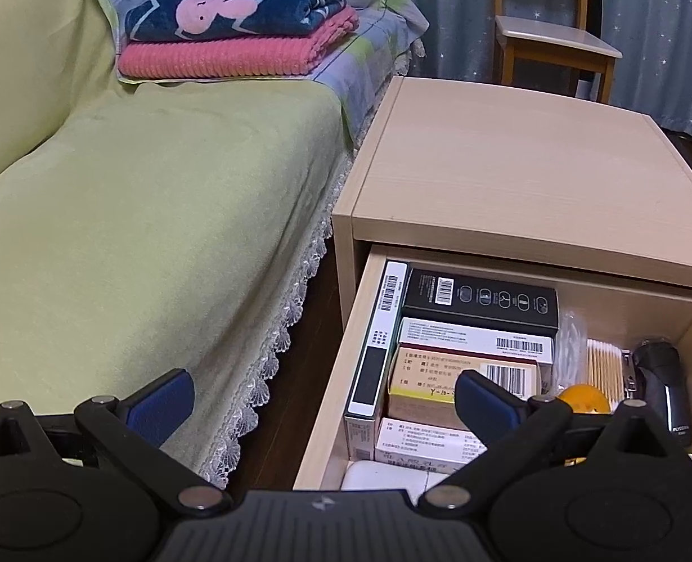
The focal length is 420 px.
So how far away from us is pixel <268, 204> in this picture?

20.6 inches

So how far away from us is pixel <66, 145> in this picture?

24.5 inches

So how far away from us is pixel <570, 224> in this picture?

11.8 inches

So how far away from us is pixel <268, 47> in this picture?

28.8 inches

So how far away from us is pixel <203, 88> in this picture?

29.0 inches

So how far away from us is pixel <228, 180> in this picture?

19.3 inches

